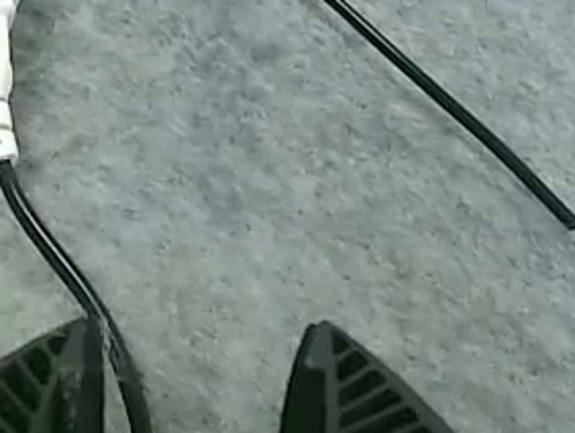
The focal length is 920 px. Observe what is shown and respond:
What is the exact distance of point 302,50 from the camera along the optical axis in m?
0.280

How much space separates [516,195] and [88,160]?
5.29 inches

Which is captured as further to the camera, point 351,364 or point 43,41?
point 43,41

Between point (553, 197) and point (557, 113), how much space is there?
0.146ft

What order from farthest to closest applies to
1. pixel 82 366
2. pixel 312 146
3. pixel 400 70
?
pixel 400 70 → pixel 312 146 → pixel 82 366

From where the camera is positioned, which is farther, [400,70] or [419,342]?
[400,70]

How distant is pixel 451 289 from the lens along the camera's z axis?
25.5cm

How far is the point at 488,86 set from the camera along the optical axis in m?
0.311

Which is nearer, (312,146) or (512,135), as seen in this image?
(312,146)

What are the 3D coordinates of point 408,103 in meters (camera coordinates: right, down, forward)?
(0.037, -0.035, 0.289)

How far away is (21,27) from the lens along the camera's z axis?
0.234 meters

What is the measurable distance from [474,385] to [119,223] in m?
0.099

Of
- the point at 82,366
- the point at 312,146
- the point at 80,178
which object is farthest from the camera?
the point at 312,146

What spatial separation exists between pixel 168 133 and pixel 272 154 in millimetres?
30

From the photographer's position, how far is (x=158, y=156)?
233mm

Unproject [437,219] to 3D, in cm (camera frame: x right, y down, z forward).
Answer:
(4.2, 0.1, 26.7)

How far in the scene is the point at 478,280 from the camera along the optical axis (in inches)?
10.31

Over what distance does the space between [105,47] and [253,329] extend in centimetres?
8.7

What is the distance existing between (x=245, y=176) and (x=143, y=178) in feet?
0.097

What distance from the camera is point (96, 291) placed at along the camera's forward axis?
205 millimetres

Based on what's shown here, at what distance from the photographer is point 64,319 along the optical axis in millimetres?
197

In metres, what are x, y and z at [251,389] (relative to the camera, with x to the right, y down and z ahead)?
(-0.008, 0.039, 0.211)

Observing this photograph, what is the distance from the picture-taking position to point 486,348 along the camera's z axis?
0.822 ft
